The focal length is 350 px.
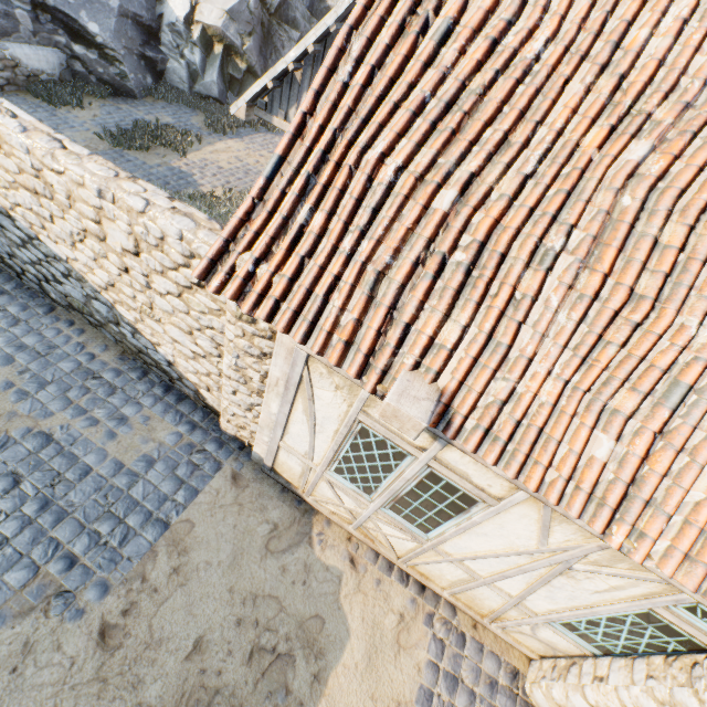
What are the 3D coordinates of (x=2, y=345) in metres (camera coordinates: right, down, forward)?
(-5.24, -0.12, 5.28)

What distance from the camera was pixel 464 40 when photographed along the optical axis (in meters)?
3.03

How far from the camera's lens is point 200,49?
12609mm

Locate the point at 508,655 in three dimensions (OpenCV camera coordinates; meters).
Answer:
(2.04, 3.98, 4.65)

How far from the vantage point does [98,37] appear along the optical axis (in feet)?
34.6

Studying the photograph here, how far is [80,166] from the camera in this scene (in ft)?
12.5

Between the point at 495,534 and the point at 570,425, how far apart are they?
4.75 feet

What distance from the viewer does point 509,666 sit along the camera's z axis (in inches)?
180

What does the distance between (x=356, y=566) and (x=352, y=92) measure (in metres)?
5.45

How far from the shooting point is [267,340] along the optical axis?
145 inches

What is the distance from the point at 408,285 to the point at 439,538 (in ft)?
9.52

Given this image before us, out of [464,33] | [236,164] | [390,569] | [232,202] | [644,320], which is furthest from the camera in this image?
[236,164]

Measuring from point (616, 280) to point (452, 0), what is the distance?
283cm

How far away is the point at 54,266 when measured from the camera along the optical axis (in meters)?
5.27

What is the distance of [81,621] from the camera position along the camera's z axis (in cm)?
369

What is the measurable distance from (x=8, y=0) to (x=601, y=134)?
14.9 metres

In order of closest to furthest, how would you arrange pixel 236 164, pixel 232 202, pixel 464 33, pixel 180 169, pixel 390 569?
pixel 464 33 < pixel 390 569 < pixel 232 202 < pixel 180 169 < pixel 236 164

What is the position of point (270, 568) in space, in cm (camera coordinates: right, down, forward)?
(-106, 272, 448)

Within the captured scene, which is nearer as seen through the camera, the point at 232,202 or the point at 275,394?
the point at 275,394

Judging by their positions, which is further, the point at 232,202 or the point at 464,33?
the point at 232,202

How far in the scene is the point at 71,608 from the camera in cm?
373

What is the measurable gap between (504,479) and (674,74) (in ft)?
11.7

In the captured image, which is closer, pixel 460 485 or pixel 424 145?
pixel 424 145
